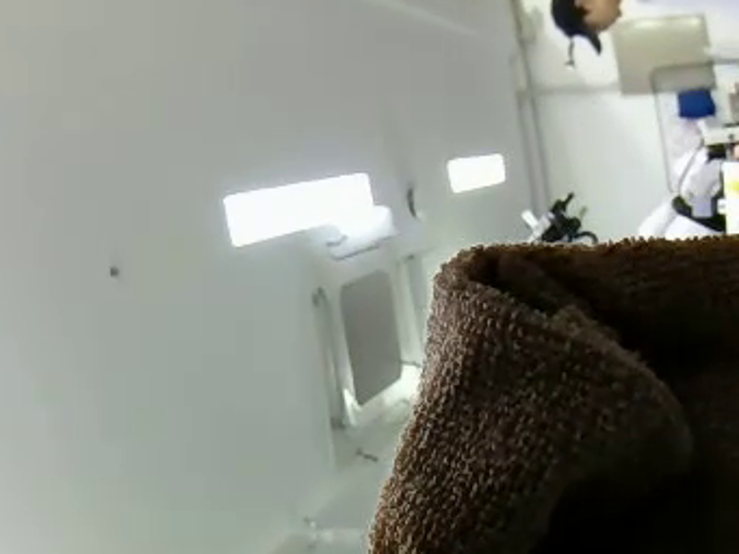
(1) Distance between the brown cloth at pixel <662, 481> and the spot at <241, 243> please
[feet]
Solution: 8.2
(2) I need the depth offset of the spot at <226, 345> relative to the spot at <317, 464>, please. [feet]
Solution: -1.3
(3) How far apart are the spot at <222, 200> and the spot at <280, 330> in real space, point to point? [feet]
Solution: 1.7
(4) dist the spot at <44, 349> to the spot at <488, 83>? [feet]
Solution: 12.7
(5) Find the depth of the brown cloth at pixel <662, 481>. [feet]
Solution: 0.4
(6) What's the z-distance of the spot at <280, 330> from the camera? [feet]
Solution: 8.9
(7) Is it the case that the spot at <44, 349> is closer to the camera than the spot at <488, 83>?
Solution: yep
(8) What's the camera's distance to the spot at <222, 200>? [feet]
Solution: 8.2
